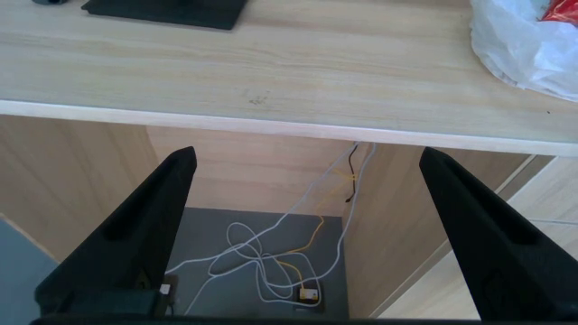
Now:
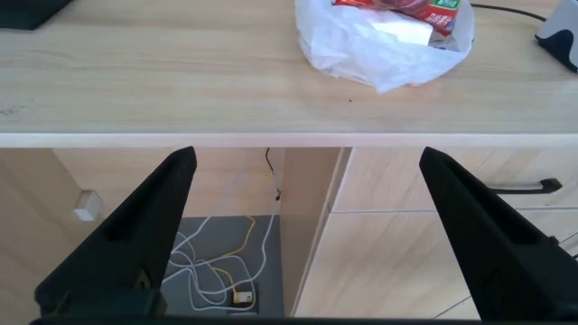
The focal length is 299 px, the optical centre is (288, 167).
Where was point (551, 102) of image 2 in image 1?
out of view
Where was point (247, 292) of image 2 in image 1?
[313, 289]
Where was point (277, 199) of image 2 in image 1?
[347, 201]
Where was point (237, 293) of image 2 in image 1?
[303, 290]
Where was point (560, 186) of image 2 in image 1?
out of view
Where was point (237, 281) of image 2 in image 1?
[305, 277]
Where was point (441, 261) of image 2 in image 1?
hidden
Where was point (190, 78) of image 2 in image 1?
[400, 81]
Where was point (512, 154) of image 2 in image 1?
out of view
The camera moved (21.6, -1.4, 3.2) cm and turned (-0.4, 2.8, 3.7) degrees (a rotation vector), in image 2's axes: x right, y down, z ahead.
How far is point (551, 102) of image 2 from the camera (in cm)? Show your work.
Match in image 1: out of view, so can't triangulate
Depth ≈ 34.9 cm
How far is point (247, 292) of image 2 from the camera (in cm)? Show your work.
Match in image 1: (313, 289)
Lens distortion: small
With the camera's turn undone = (313, 289) rotated by (0.4, -2.8, -3.7) degrees = (306, 285)
Parallax in x = 306 − 247 = 59 px
Pixels from centre = 306 − 288 = 18 px
Depth = (focal length × move right − pixels from centre × move ahead) ÷ parallax = (299 × 21.6 − 18 × 3.2) ÷ 59 = (6458.4 − 57.6) ÷ 59 = 6400.8 ÷ 59 = 108.5 cm
